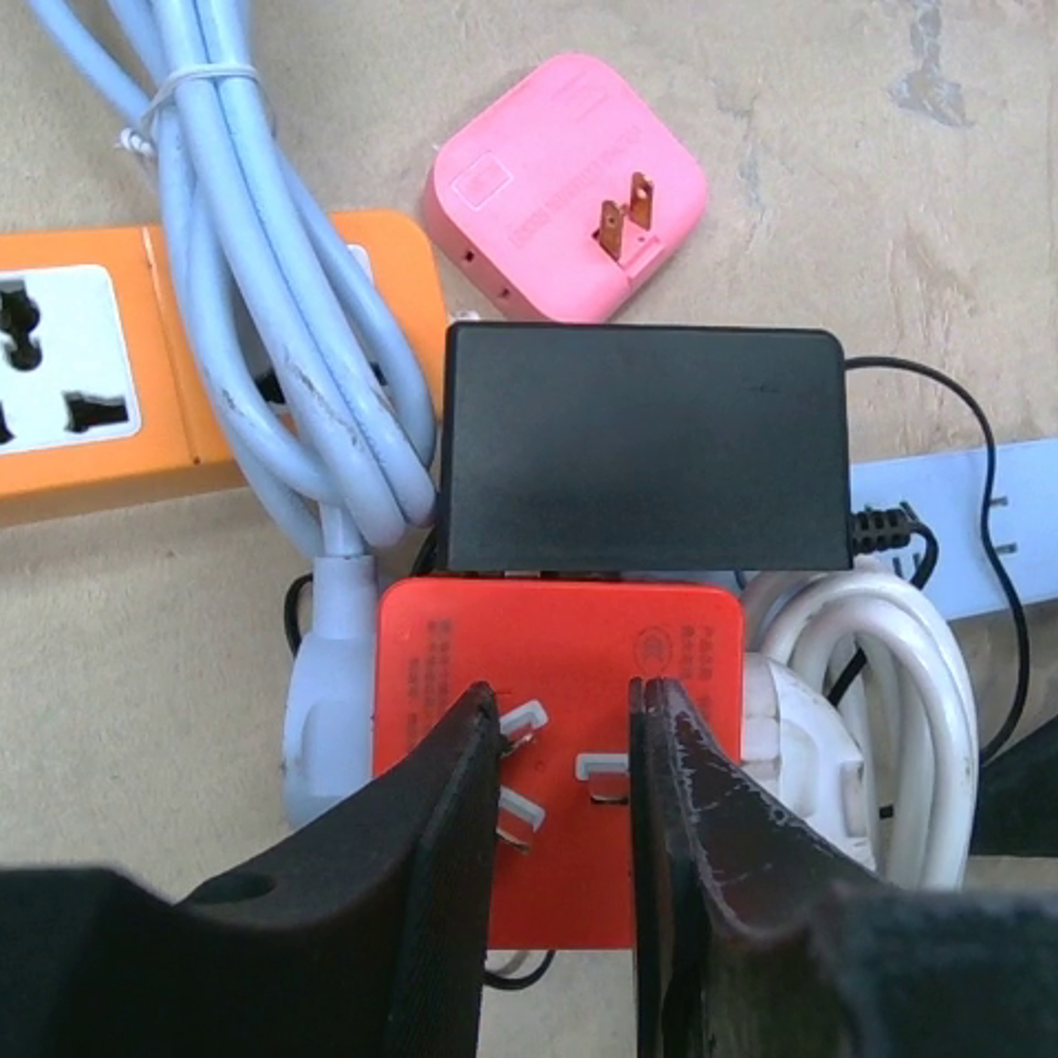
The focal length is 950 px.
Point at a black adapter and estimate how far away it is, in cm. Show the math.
Pixel: (646, 441)
Opposite edges: (444, 447), (847, 447)
Apparent size = 847 − 444 = 403 px
True size ≈ 7.0 cm
Distance from the camera = focal length × true size / apparent size = 950 × 7.0 / 403 = 16.5 cm
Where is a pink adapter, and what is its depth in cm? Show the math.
Pixel: (567, 186)
Opposite edges: (482, 112), (643, 281)
Apparent size = √((643 − 482)² + (281 − 112)²) = 233 px
True size ≈ 5.6 cm
Distance from the camera = focal length × true size / apparent size = 950 × 5.6 / 233 = 22.8 cm
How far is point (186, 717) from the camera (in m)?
0.201
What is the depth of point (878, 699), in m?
0.205
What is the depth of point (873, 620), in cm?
18.6
